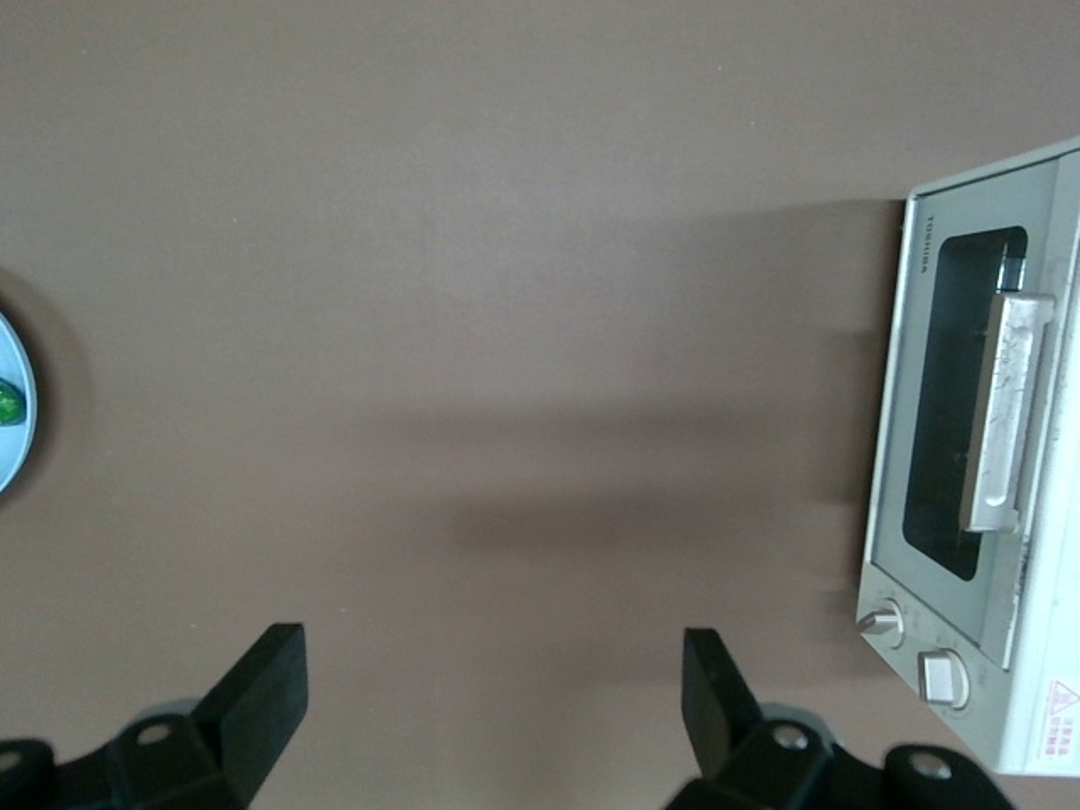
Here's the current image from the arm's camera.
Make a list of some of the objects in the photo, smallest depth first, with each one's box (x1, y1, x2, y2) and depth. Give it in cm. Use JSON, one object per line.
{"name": "white toaster oven", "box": [857, 138, 1080, 776], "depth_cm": 40.8}
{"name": "green vegetable", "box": [0, 378, 27, 427], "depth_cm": 51.6}
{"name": "light blue plate", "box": [0, 316, 37, 491], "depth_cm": 52.9}

